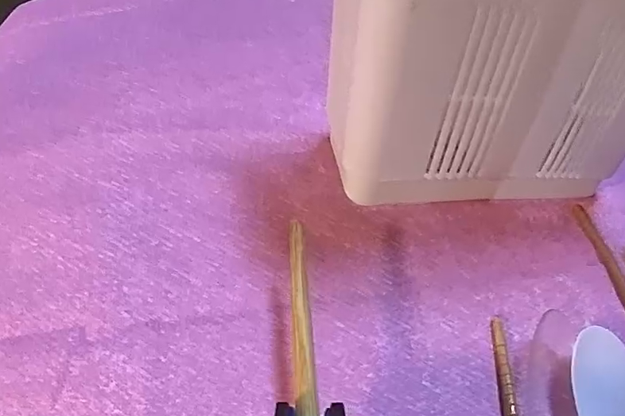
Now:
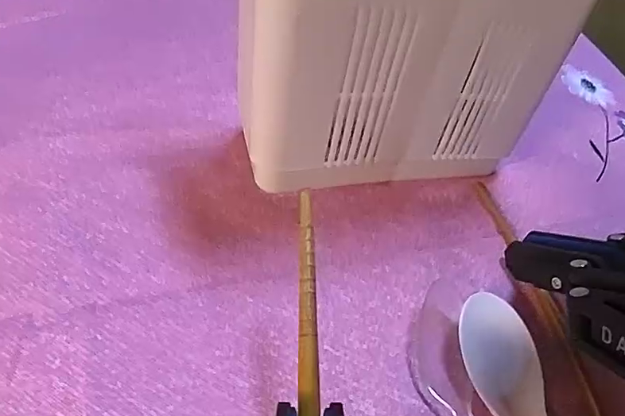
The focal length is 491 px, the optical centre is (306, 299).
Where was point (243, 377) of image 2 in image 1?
hidden
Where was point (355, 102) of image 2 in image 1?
[466, 106]
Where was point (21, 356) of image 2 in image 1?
[70, 375]
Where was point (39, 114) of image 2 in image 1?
[101, 110]
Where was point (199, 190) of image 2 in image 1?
[281, 198]
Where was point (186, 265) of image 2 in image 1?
[267, 282]
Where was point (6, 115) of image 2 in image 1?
[65, 109]
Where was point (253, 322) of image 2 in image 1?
[343, 351]
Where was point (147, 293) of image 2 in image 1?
[221, 311]
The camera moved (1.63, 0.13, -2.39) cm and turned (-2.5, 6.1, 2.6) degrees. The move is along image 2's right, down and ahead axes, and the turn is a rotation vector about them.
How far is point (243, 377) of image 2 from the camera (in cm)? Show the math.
Match in image 1: hidden, so can't triangulate
Depth ≈ 18.1 cm
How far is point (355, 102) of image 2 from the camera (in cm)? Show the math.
Match in image 1: (466, 106)
Lens distortion: too large to triangulate
Depth ≈ 18.0 cm
